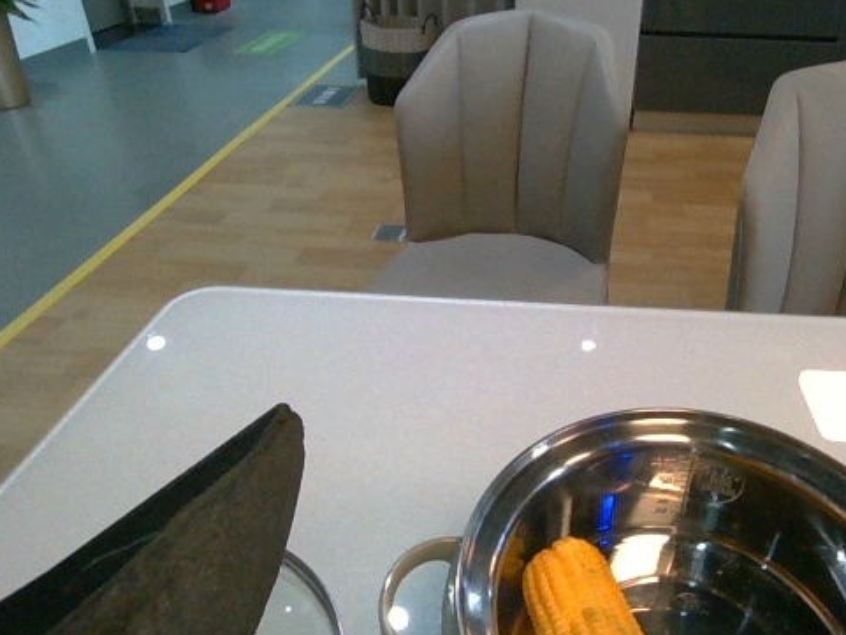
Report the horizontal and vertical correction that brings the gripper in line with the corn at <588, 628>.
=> 0.022 meters to the right and 0.240 meters down
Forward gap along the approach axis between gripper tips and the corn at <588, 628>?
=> approx. 0.132 meters
